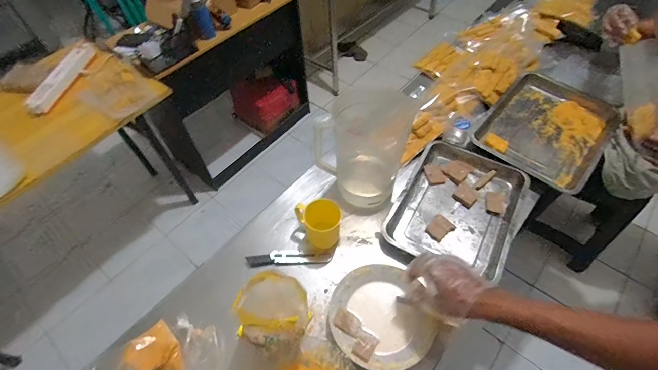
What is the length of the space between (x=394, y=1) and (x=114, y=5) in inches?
73.84

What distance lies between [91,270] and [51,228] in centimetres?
28.8

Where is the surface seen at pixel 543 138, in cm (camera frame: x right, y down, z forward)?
(60.5, -13.1, 95.6)

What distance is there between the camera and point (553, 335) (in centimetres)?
45.6

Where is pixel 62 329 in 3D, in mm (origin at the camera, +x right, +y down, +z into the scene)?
(-1307, 708, 1666)

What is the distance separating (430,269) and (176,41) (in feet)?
4.194

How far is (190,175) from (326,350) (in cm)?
143.1

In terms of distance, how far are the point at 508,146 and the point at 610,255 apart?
101.9cm

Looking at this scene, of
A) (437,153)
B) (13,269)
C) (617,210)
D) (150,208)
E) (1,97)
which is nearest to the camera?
(437,153)

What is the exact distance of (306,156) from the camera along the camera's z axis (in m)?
1.929

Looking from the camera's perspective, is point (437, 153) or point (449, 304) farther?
point (437, 153)

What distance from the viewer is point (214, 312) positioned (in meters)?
0.794

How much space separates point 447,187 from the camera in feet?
2.796

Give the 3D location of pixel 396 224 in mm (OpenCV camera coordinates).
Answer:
(154, 90, 770)

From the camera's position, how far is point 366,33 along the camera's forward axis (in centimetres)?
260.0

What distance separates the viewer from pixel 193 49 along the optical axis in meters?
1.357

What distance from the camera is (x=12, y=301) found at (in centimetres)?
154.6

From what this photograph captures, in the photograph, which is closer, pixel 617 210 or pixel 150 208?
pixel 617 210

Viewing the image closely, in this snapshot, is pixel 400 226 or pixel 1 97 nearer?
pixel 400 226

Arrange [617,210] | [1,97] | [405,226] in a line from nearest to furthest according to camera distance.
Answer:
[405,226] → [1,97] → [617,210]

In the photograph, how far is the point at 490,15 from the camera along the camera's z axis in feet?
4.003

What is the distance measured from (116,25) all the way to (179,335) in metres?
2.274

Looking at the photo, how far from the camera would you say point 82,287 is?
178.1 centimetres
